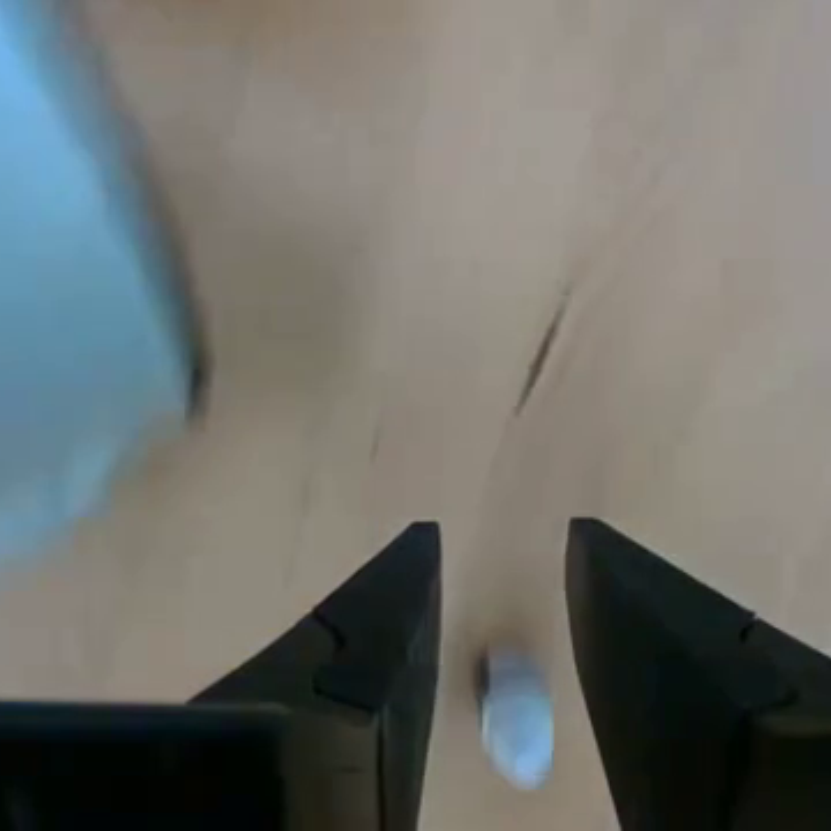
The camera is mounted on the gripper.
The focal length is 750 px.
- Tell the distance of the fingers tips to the small pale bottle.
- 12.9 centimetres
